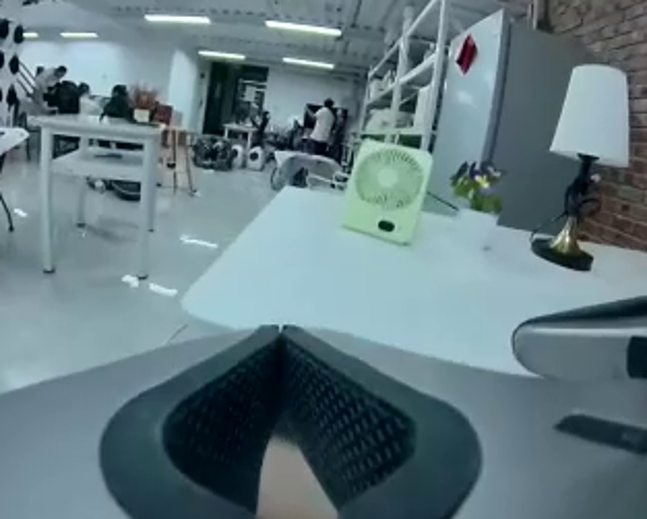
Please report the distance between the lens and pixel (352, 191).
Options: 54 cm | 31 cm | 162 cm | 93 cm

54 cm

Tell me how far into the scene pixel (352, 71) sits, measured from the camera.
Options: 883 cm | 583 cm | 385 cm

385 cm

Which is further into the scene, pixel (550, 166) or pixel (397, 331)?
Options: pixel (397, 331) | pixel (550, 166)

pixel (550, 166)

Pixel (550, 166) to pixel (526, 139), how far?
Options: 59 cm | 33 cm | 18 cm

18 cm

